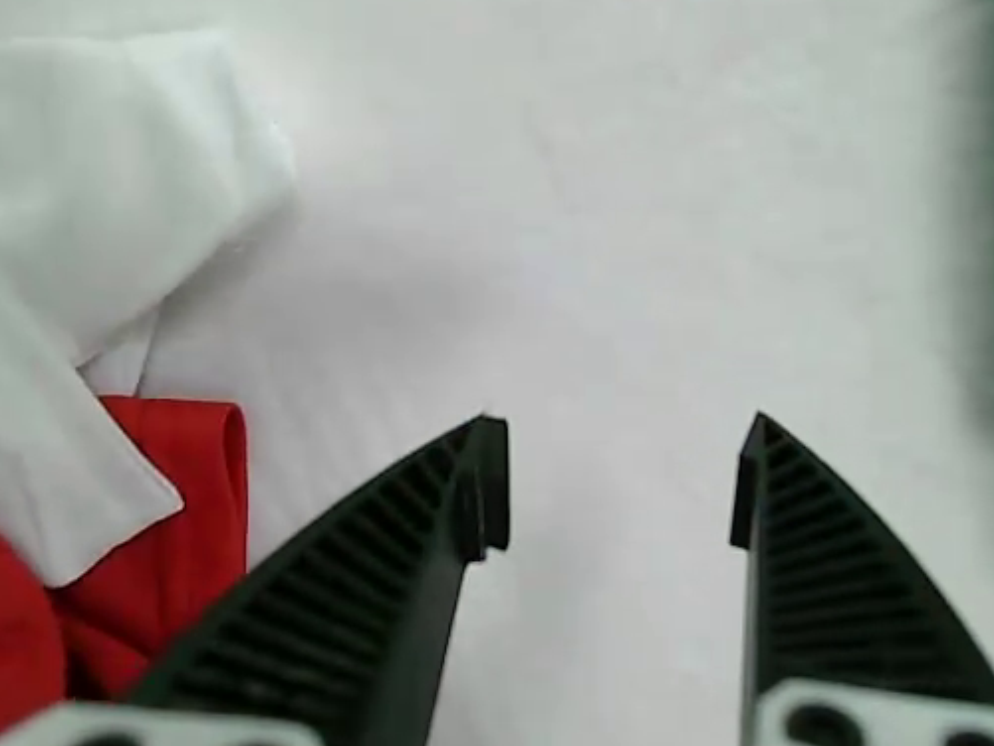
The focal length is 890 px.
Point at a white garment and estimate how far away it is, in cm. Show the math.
Location: (86, 169)
Edge pixels: (104, 42), (104, 554)
Size in the image = 554 - 42 = 512 px
Physical size ≈ 10.1 cm
Distance from the camera = focal length × physical size / size in the image = 890 × 10.1 / 512 = 17.6 cm
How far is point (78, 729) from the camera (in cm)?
7.2
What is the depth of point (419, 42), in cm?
17.0
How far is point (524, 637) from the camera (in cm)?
20.7
